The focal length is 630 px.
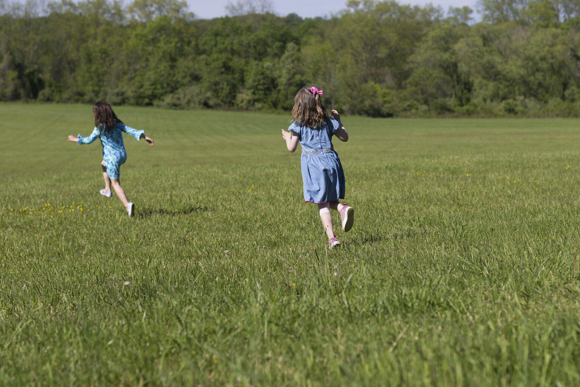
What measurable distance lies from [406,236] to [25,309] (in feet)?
14.7

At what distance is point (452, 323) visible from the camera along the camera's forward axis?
3.33 metres

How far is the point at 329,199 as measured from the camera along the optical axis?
7718 millimetres

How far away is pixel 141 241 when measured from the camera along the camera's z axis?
27.1 feet

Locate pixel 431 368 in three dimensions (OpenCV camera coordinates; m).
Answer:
(0.60, 0.74, 2.66)

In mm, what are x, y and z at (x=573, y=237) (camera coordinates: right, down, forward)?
(2852, 442, 6276)

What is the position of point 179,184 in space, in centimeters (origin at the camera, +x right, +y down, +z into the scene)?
(-270, -22, 1550)

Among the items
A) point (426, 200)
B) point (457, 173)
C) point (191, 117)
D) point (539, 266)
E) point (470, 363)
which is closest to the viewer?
point (470, 363)

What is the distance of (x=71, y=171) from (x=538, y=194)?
17.9m

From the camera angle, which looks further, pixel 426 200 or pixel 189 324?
pixel 426 200

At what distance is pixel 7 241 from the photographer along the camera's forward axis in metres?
8.71

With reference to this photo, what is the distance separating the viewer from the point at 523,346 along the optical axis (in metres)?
2.80

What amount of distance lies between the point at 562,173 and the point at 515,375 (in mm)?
13347

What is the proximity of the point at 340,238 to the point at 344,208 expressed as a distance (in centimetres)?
63

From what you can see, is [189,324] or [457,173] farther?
[457,173]

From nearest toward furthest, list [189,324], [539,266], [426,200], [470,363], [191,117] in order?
1. [470,363]
2. [189,324]
3. [539,266]
4. [426,200]
5. [191,117]

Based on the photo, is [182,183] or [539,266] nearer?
[539,266]

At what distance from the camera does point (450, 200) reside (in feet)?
36.7

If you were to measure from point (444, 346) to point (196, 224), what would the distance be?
701 centimetres

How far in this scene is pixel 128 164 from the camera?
27596 millimetres

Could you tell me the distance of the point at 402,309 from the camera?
3840 mm

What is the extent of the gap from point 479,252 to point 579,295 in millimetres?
1692

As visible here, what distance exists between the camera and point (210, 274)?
566 cm
